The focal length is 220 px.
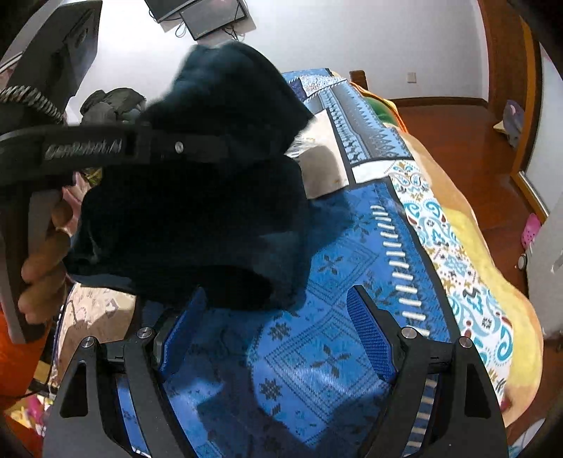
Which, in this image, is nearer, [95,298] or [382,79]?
[95,298]

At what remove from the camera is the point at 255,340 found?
0.120 m

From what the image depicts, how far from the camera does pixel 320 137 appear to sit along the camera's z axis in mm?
328

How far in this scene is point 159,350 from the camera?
0.204ft

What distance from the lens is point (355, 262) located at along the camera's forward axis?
0.147 metres

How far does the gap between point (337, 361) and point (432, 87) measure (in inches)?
79.03

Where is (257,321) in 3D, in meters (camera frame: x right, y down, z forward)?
(-0.011, 0.056, 0.131)

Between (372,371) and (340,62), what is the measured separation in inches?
66.09

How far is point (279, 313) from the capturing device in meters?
0.134

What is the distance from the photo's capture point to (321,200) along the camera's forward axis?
0.725 feet

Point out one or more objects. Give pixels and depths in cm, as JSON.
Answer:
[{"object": "bed", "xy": [369, 247], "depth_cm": 15.2}]

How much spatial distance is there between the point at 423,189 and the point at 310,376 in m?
0.196

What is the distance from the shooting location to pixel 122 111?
3.872 ft

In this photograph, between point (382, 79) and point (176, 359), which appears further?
point (382, 79)

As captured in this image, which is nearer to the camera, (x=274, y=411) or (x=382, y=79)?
(x=274, y=411)

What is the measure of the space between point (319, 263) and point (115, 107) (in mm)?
1871

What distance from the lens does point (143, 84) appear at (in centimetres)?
121.4

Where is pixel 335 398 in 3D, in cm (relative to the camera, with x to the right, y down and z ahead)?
(3.0, 8.2, 8.2)
